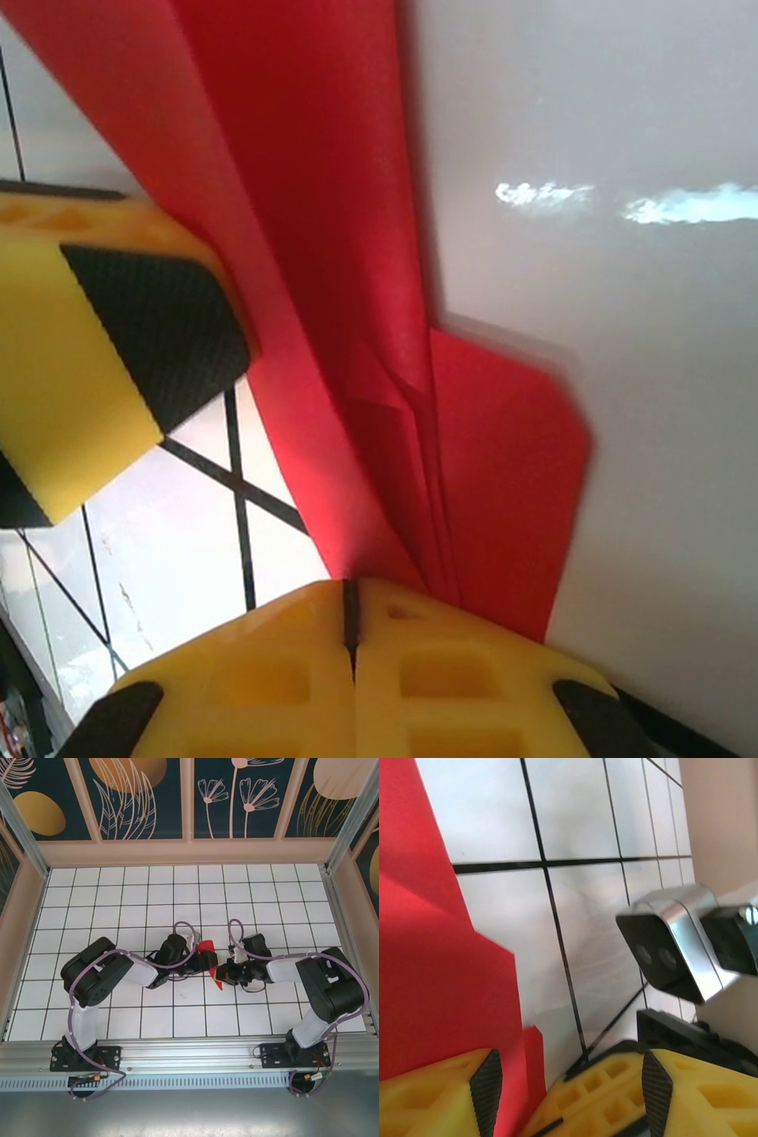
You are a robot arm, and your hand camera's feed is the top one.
- Give the 3D distance separating the spot at pixel x=707, y=96 and the folds at x=296, y=191. Tell me briefly.
- Estimated: 0.043 meters.
- i need the depth for the folds at x=296, y=191
Tell me briefly.
- I'd estimate 0.074 meters.
- What's the range from the camera to the spot at pixel x=71, y=576? Tell me briefly.
- The camera is 0.233 meters from the spot at pixel x=71, y=576.
- distance the spot at pixel x=455, y=553 and the spot at pixel x=291, y=624
Tell me briefly.
- I get 0.022 meters.
- how far between the spot at pixel x=192, y=402 and the spot at pixel x=591, y=550
Tell me briefly.
- I'd say 0.054 meters.
